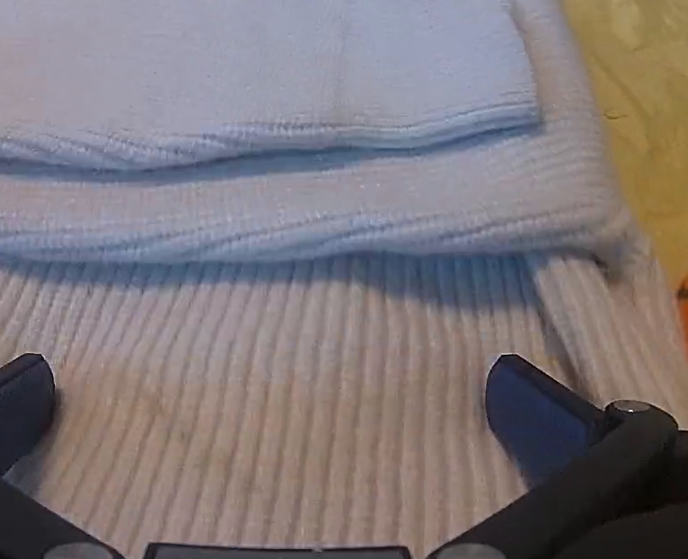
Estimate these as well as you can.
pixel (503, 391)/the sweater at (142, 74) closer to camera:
Pixel (503, 391).
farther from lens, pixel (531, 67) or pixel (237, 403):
Pixel (531, 67).
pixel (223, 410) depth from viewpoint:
13.8 cm.
